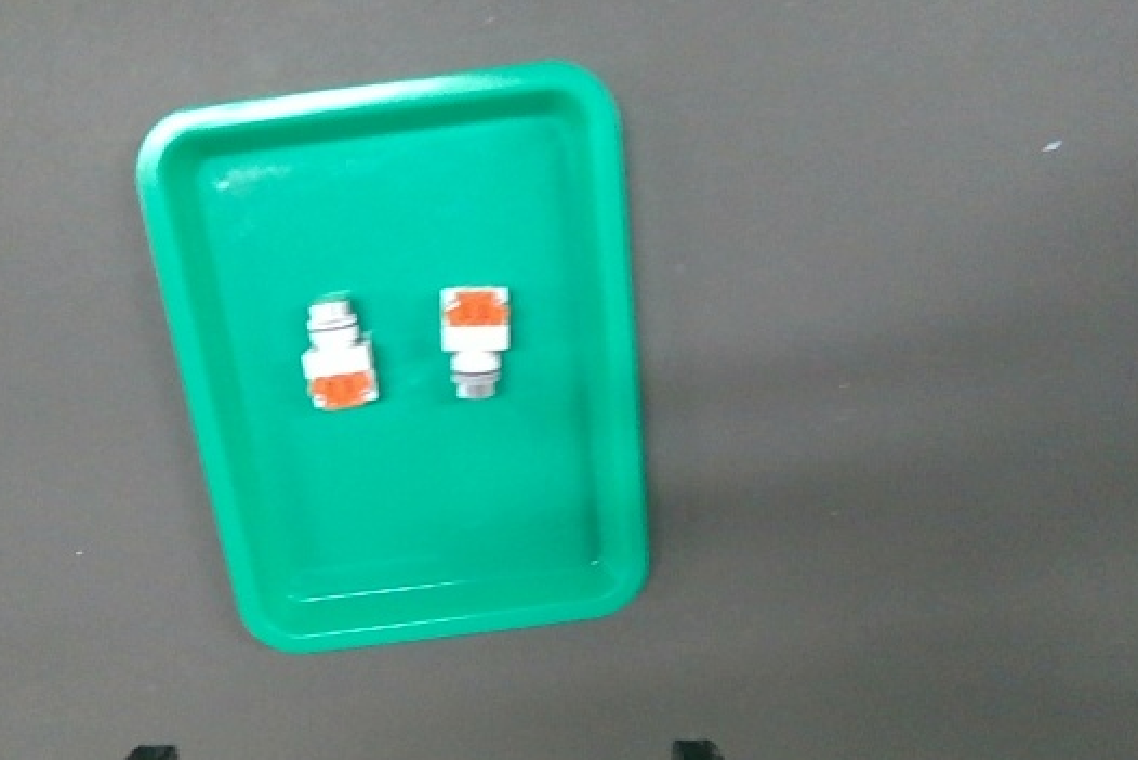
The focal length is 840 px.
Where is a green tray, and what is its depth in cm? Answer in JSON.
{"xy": [420, 514], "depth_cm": 55.0}
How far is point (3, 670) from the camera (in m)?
0.58
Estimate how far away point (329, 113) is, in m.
0.45
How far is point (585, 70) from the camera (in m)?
0.47
